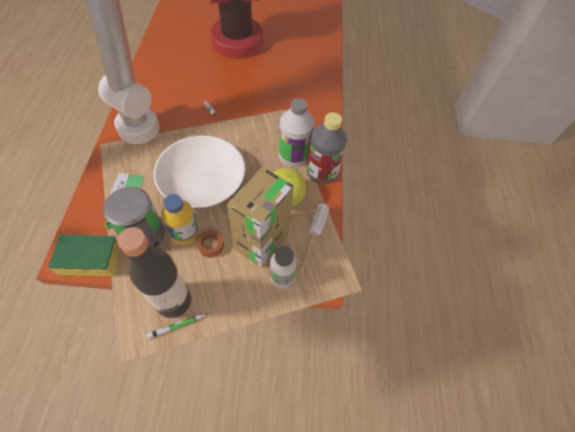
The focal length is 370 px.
the pen near (174, 326) ↔ the bottle near (326, 149) distance ... 40 cm
viewer distance to the bowl near (199, 170) ... 77 cm
more remote of the bottle near (326, 149) and the surface at (56, 4) ... the surface at (56, 4)
the surface at (336, 125) range from camera ... 65 cm
the pen near (174, 326) range from camera ... 60 cm
the sponge near (84, 255) distance from lens ... 63 cm
the surface at (349, 26) vs the surface at (322, 311) nearer ... the surface at (322, 311)
